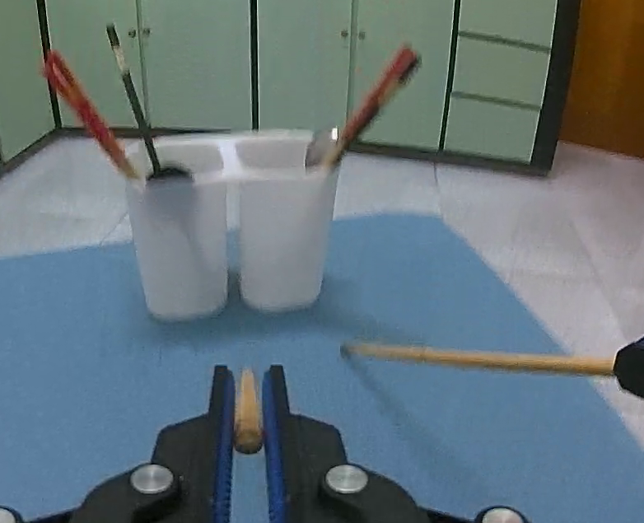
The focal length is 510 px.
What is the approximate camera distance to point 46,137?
6.673ft

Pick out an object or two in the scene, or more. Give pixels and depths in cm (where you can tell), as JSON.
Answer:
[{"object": "blue mat", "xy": [46, 362], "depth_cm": 32.3}, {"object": "dark-handled utensil", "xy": [135, 106]}, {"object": "white two-compartment plastic holder", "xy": [282, 238], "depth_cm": 36.0}, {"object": "plain wooden chopstick", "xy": [247, 411]}]

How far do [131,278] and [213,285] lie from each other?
0.09 metres

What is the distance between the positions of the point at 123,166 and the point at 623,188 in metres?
2.24

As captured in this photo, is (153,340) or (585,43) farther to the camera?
(585,43)

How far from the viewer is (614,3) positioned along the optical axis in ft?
6.29

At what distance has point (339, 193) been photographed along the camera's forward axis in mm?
1668

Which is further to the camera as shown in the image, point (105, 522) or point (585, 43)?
point (585, 43)

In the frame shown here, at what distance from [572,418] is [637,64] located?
2516 mm

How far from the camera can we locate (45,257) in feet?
1.41

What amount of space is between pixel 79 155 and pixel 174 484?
2.09 metres

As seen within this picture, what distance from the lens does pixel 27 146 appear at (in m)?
1.81

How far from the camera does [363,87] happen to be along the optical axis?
5.897 feet

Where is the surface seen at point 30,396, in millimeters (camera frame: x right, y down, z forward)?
(-197, 94, 296)

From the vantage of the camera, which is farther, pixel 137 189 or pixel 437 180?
pixel 437 180

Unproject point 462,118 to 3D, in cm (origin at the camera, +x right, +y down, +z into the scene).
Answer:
(54.0, -53.3, 181.5)

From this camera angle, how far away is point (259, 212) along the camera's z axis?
0.34 meters

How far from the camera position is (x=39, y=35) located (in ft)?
5.73
